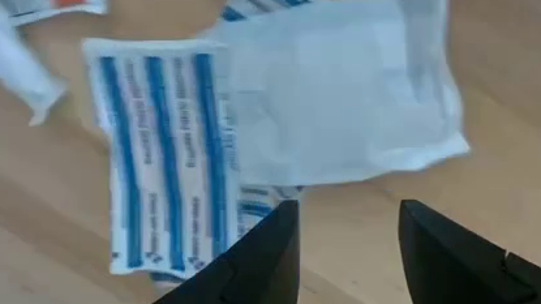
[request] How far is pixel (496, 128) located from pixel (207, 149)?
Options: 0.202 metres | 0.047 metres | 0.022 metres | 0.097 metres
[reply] 0.097 metres
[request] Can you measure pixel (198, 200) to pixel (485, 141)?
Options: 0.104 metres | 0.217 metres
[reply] 0.104 metres
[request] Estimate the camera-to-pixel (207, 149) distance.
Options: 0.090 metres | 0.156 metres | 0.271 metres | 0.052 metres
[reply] 0.156 metres
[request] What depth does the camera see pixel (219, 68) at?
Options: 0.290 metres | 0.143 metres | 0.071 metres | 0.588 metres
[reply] 0.143 metres
